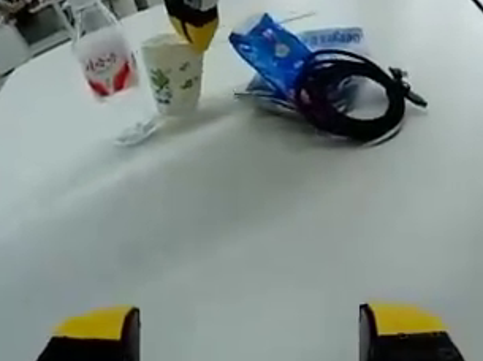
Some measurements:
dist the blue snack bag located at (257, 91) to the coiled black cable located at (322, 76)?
My estimate is 7 centimetres.
